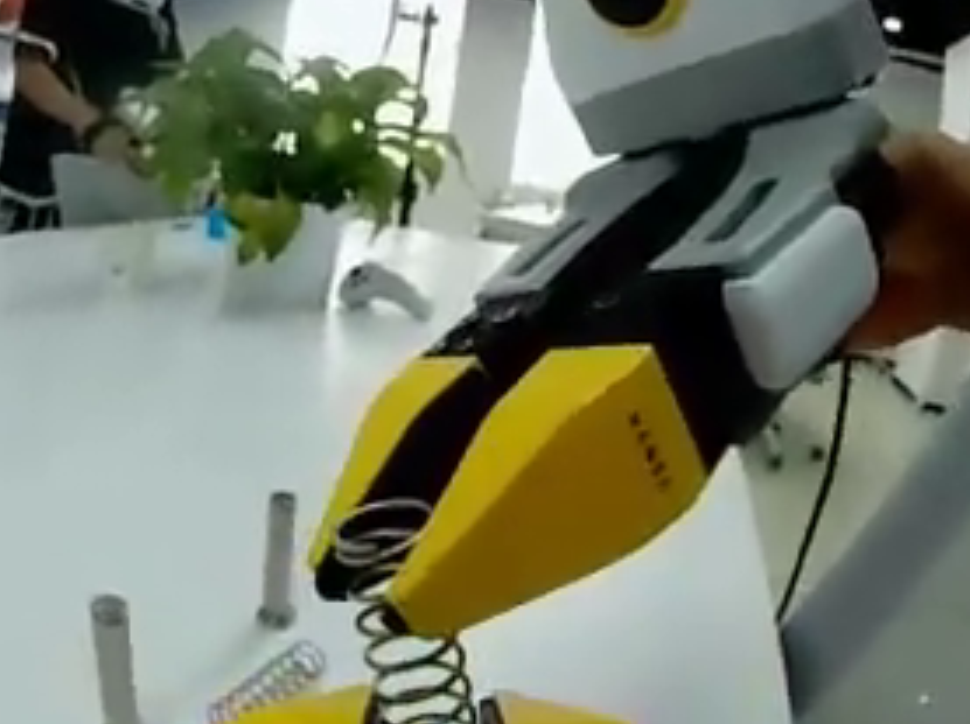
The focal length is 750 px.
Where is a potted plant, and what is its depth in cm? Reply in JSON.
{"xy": [309, 145], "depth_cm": 77.1}
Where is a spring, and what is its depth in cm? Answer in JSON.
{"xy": [302, 662], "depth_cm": 25.8}
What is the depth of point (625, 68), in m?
0.16
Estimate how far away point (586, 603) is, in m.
0.33
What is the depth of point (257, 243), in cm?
80.7
